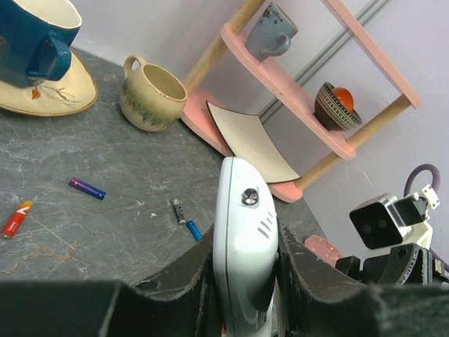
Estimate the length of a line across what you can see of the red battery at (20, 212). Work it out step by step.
Real span ~ 4.2 cm
Edges: (5, 236), (29, 200)
Span in the image = sqrt((29 - 5)**2 + (236 - 200)**2) = 43 px
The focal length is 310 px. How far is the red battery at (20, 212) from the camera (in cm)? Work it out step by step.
Distance = focal length * real span / span in the image = 310 * 4.2 / 43 = 30.3 cm
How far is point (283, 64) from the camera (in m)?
0.859
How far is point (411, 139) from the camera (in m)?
0.736
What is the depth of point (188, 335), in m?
0.063
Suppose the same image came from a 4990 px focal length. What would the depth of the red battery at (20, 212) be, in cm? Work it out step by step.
Distance = focal length * real span / span in the image = 4990 * 4.2 / 43 = 487.4 cm
